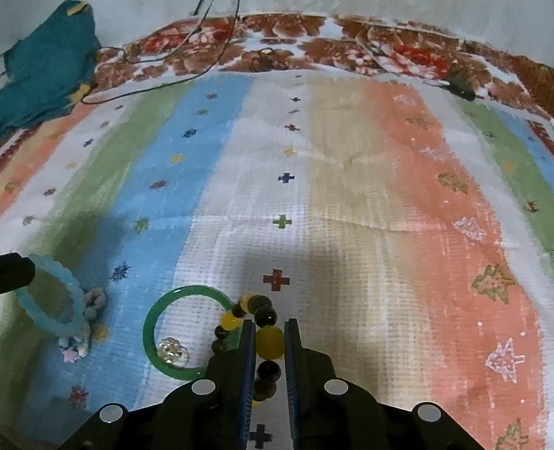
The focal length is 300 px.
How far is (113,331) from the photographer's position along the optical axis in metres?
0.199

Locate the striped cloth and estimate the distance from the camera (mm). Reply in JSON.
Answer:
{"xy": [373, 214], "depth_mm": 263}

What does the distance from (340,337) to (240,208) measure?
0.148 m

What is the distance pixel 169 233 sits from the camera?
0.264m

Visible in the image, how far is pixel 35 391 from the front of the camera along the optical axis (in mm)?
154

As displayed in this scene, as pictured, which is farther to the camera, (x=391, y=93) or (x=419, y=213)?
(x=391, y=93)

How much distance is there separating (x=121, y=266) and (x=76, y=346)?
8.3 centimetres

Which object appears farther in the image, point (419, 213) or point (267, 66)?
point (267, 66)

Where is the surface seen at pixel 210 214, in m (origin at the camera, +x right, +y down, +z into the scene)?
(-0.062, -0.011, 0.275)

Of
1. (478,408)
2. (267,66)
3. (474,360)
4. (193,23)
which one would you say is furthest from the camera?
(193,23)

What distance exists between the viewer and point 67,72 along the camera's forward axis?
58.7 centimetres

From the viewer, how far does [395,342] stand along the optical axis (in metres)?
0.184

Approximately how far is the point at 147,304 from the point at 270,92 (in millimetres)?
395

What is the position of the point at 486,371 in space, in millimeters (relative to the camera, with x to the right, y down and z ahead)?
(156, 103, 161)

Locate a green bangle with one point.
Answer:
(166, 321)

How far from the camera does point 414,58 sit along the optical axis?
22.64 inches

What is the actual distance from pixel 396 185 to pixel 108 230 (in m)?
0.302

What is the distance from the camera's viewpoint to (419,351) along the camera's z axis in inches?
6.99

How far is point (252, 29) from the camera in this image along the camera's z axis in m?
0.689
